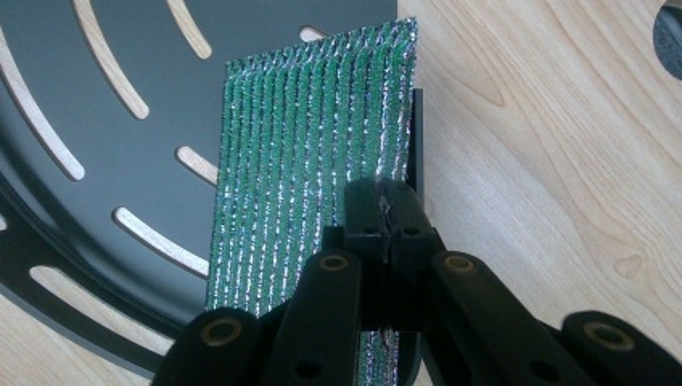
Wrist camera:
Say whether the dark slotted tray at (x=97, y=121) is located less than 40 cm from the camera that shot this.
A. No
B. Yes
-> B
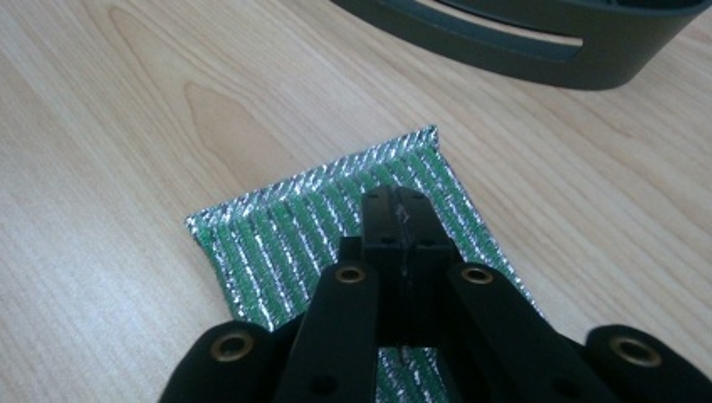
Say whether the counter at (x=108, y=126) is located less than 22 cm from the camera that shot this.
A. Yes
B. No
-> A
